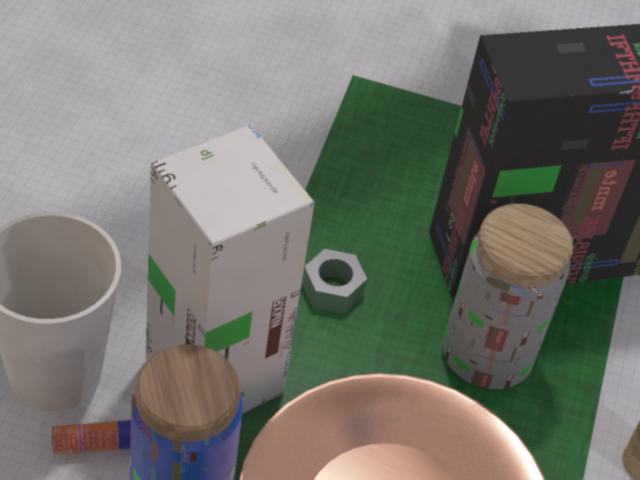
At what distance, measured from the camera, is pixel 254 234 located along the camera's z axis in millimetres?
805

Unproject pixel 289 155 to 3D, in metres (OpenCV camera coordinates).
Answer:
(-0.023, -0.065, 1.109)

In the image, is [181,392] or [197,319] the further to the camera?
[197,319]

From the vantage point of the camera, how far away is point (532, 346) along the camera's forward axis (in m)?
0.95

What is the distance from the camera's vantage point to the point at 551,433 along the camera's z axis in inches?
38.15

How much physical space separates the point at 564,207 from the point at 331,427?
21.8 centimetres

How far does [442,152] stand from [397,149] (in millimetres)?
35

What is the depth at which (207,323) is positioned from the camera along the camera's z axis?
33.23 inches

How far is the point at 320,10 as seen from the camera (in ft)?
4.00

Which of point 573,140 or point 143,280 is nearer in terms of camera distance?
point 573,140

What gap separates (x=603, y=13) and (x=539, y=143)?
37.8 centimetres

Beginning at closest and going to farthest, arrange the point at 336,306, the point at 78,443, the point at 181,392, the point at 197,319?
1. the point at 181,392
2. the point at 197,319
3. the point at 78,443
4. the point at 336,306

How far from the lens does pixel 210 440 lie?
803 millimetres

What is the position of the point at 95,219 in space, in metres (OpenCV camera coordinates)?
(-0.163, -0.015, 1.047)

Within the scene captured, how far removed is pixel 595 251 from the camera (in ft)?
3.38

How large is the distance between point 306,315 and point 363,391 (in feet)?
0.28

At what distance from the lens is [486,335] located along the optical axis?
93.8cm

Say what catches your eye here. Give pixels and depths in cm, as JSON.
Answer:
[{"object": "nut", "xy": [337, 269], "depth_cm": 102.8}, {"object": "jar", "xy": [507, 295], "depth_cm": 90.3}]
